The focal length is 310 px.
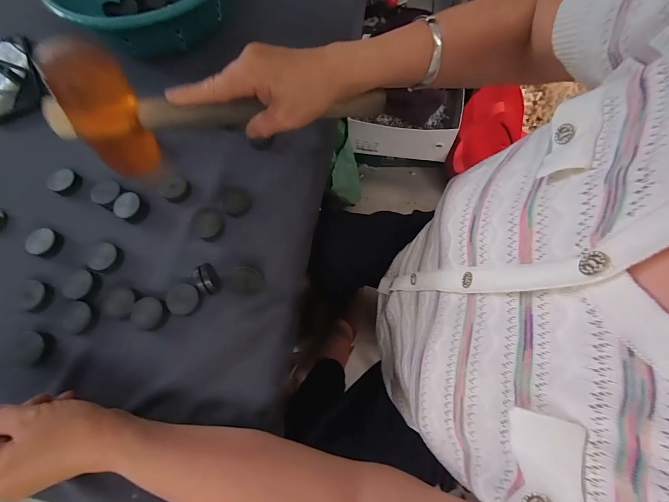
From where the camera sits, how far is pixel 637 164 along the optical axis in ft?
0.48

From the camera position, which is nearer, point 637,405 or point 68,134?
point 637,405

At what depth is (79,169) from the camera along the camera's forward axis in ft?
1.34

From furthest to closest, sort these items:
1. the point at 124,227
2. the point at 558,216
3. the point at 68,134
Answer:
the point at 124,227
the point at 68,134
the point at 558,216

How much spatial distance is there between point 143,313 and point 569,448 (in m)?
0.36

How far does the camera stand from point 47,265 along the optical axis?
36.2cm

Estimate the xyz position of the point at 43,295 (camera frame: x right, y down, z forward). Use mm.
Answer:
(-319, 48, 342)

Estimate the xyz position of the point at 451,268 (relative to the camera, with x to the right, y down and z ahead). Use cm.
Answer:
(9.5, 1.4, 25.3)

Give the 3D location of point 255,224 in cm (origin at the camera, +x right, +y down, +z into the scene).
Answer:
(-9.4, -3.2, 37.2)

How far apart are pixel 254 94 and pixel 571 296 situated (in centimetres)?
26.6

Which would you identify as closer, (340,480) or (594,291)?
(594,291)

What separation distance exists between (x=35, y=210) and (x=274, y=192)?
12.05 inches

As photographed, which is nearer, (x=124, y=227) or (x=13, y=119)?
(x=124, y=227)

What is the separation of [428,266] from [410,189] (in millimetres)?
703

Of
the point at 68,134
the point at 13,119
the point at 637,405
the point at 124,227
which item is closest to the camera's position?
the point at 637,405

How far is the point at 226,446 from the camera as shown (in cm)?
26.5

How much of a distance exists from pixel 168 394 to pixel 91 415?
59mm

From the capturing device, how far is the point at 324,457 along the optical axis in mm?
269

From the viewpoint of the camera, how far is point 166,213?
14.98 inches

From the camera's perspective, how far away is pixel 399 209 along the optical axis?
940 mm

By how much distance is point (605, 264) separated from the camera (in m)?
0.14

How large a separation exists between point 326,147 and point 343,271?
0.17 m

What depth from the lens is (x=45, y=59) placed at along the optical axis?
226 millimetres
